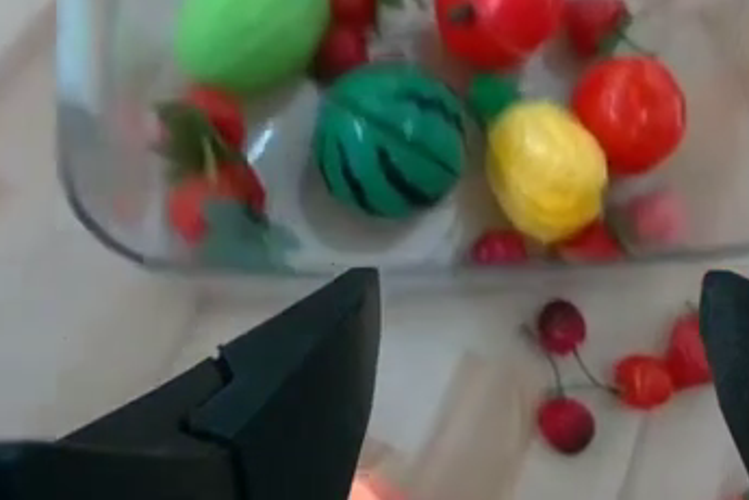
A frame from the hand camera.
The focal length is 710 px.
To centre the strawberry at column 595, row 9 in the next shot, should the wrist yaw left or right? right
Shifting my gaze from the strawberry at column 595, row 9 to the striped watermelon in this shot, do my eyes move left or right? left
